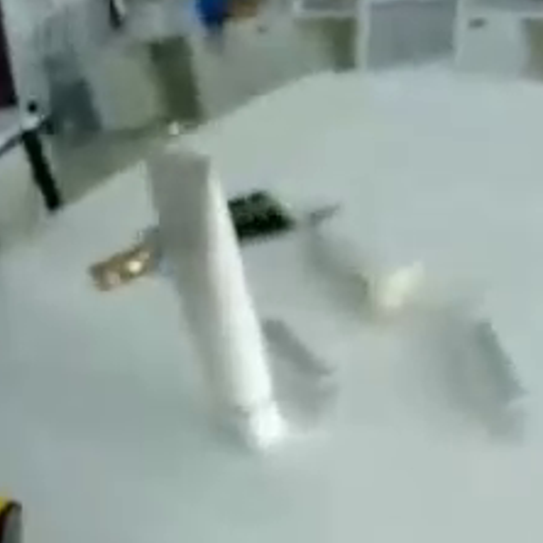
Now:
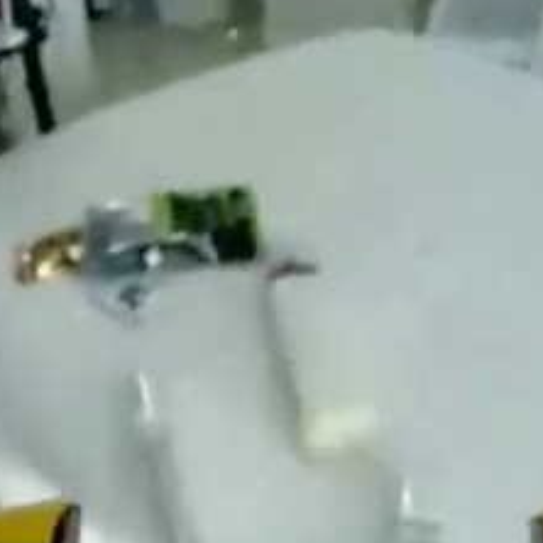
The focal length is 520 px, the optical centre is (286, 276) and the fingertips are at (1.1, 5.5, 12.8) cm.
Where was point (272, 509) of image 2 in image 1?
[369, 355]
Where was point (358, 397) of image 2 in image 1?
[408, 262]
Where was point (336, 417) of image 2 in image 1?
[396, 276]
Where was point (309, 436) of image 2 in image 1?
[379, 299]
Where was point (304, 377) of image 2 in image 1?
[362, 263]
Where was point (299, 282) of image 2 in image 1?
[334, 219]
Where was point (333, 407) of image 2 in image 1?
[392, 272]
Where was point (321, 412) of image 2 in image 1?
[384, 277]
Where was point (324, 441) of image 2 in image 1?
[390, 300]
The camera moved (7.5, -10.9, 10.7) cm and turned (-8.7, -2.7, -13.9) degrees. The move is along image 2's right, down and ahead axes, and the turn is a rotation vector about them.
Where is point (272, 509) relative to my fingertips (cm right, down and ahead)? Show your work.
Same point in image 1: (369, 355)
Lens distortion: too large to triangulate
Depth ≈ 25.9 cm
Right of the camera ≈ -0.7 cm
Down from the camera ≈ 12.5 cm
Offset = (right, down, depth) - fingertips = (-0.7, 12.5, 25.9) - (1.1, 5.5, 12.8) = (-1.8, 7.0, 13.1) cm
Between the fingers? no
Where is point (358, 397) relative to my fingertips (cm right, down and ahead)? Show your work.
Same point in image 1: (408, 262)
Lens distortion: small
Without the rotation = (408, 262) rotated by (8.7, 2.7, 13.9) degrees = (445, 216)
Shift in y = 216 - 397 = -181 px
Pixels from centre = 216 - 276 = -60 px
Depth = (focal length · move down - pixels from centre · move ahead) / shift = (520 · (-10.9) - (-60) · 10.7) / (-181) = (-5668 - (-642)) / (-181) = -5026 / (-181) = 27.8 cm
Right of the camera = (x - centre x) · depth / focal length = (358 - 286) · 27.8 / 520 = 3.8 cm
Down from the camera = (y - centre y) · depth / focal length = (397 - 276) · 27.8 / 520 = 6.5 cm
Offset = (right, down, depth) - fingertips = (3.8, 6.5, 27.8) - (1.1, 5.5, 12.8) = (2.7, 1.0, 15.0) cm
Between the fingers? no
